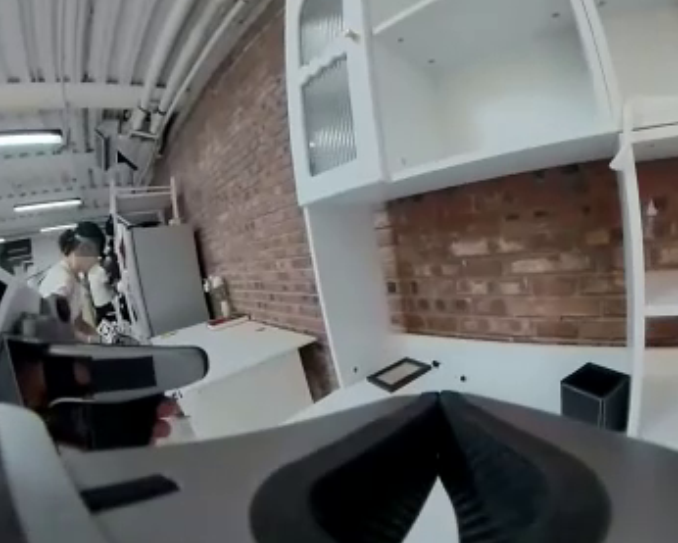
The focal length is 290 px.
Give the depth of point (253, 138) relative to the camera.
around 168.4 centimeters

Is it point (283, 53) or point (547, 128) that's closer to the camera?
point (547, 128)

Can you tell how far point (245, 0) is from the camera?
around 142.5 centimeters

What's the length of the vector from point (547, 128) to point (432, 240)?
around 47.8 centimeters

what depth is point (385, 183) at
around 58.9 centimeters

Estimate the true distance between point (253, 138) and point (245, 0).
around 84.1 centimeters

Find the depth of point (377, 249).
around 97.2 centimeters

